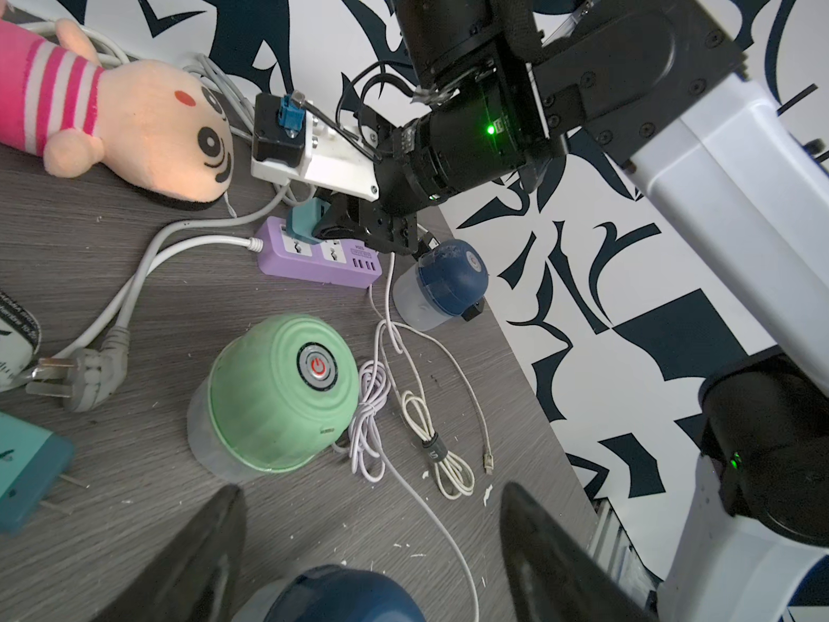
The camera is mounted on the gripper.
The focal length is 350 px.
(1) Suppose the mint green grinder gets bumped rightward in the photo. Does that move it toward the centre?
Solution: yes
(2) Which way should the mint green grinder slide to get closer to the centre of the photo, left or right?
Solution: right
